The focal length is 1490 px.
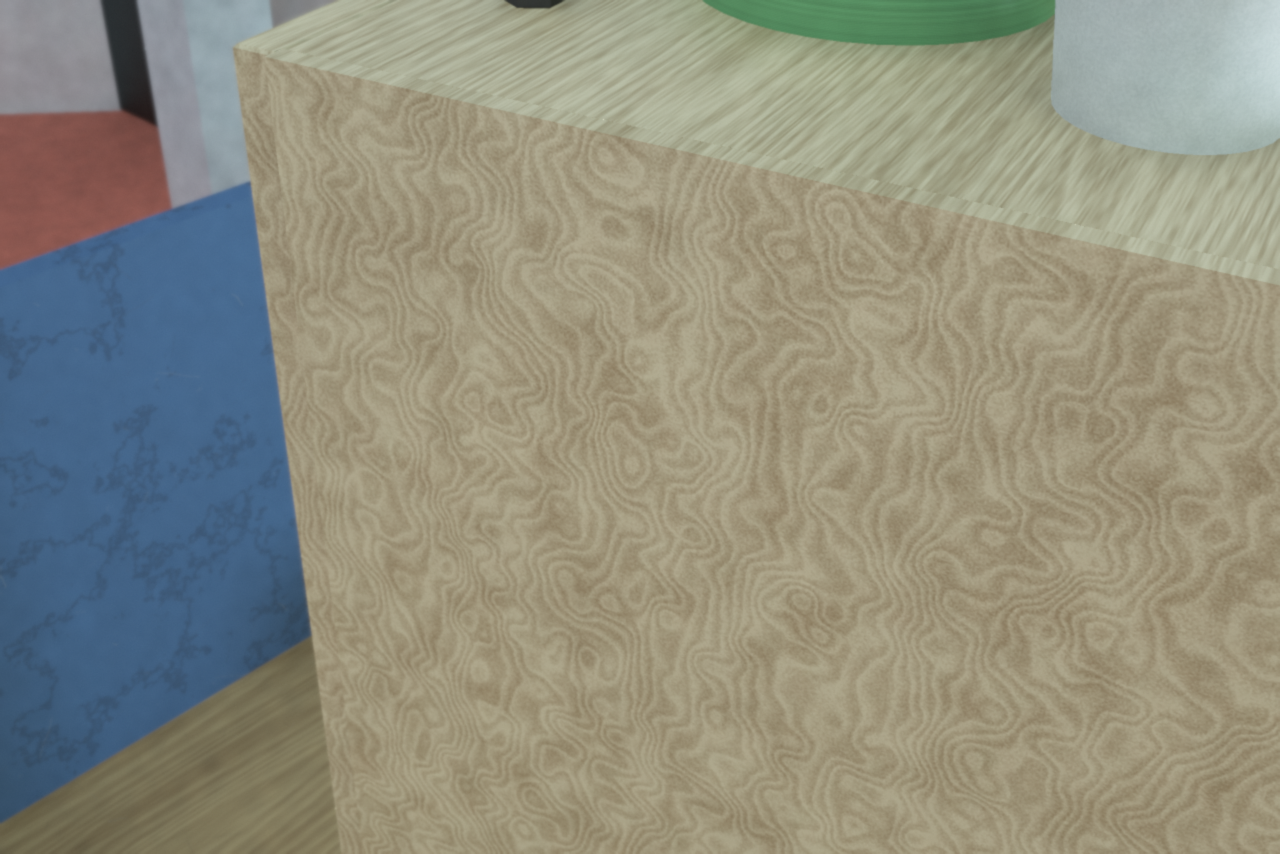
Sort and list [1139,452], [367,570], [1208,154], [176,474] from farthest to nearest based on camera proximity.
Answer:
[176,474] → [367,570] → [1208,154] → [1139,452]

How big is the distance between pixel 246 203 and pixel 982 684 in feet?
2.316

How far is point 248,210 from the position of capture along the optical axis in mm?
952

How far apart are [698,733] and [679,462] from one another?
90 millimetres

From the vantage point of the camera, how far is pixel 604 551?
400mm

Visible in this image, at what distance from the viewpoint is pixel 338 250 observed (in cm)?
39.3

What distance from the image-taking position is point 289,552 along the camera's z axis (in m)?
1.099

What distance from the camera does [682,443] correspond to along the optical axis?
14.52 inches

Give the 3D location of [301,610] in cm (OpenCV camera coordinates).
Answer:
(-25.7, 13.9, 113.2)

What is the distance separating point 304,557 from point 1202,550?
27.5 cm

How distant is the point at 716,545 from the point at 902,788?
0.268 feet

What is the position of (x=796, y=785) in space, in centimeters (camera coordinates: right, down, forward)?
(4.3, 9.8, 40.9)

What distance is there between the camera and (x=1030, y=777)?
0.367 meters

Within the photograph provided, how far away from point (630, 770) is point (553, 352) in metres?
0.138

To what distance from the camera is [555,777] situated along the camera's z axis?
1.505 ft

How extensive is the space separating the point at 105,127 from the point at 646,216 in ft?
11.813

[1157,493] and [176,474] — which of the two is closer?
[1157,493]

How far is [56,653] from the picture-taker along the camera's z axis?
0.972 metres

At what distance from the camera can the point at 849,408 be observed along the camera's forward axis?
340 mm

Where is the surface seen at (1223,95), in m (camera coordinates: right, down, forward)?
(0.126, -0.072, 0.323)

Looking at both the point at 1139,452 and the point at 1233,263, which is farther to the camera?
the point at 1139,452

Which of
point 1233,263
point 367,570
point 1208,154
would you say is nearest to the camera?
point 1233,263
